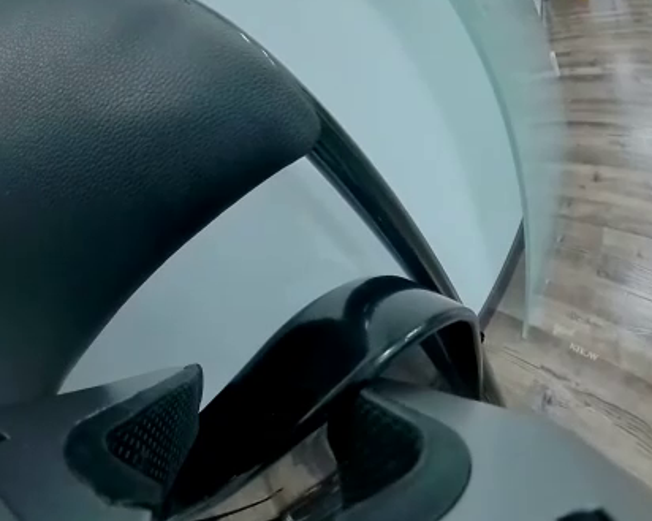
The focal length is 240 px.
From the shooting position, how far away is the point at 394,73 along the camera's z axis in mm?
288

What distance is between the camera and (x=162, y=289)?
19.2cm

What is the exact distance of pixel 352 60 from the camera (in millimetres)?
248

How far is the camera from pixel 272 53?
195 millimetres

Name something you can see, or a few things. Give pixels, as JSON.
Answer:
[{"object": "seat", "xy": [393, 333]}]

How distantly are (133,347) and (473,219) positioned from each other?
0.61 meters

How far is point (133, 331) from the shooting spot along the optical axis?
18.2cm

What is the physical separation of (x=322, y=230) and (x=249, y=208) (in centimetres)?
9.0

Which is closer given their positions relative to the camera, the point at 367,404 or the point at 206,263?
the point at 367,404

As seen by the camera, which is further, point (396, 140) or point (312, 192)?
point (396, 140)

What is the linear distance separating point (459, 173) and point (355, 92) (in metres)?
0.26

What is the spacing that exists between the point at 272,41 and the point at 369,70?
13.1 cm

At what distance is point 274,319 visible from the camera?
26.9cm

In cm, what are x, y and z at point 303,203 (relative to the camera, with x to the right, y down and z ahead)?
(-2.4, -6.2, 25.6)

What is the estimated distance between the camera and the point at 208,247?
210 mm

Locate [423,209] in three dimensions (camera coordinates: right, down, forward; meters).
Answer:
(0.155, -0.078, 0.377)

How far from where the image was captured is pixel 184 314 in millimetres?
207

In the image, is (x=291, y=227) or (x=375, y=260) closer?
(x=291, y=227)
